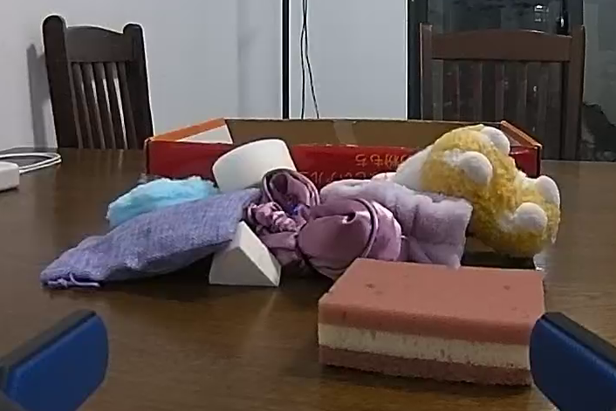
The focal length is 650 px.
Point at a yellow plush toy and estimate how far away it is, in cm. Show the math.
Pixel: (495, 190)
Edge pixels: (431, 143), (555, 236)
Span in pixels = sqrt((555 - 431)^2 + (236 - 143)^2) = 155 px
Real span: about 10.4 cm
Distance from the camera = focal length * real span / span in pixels = 650 * 10.4 / 155 = 43.6 cm
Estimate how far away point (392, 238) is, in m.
0.38
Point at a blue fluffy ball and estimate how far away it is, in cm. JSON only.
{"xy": [154, 203], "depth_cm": 43.7}
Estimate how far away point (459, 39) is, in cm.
149.9
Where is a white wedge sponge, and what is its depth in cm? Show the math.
Pixel: (243, 266)
Edge pixels: (244, 286), (246, 223)
Span in pixels = sqrt((246 - 244)^2 + (286 - 223)^2) = 63 px
Real span: about 3.9 cm
Distance from the camera = focal length * real span / span in pixels = 650 * 3.9 / 63 = 40.2 cm
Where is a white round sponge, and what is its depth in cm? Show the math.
Pixel: (255, 164)
Edge pixels: (214, 180), (288, 150)
Span in pixels = sqrt((288 - 214)^2 + (180 - 150)^2) = 80 px
Real span: about 5.9 cm
Distance from the camera = focal length * real span / span in pixels = 650 * 5.9 / 80 = 47.9 cm
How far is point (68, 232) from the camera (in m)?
0.51
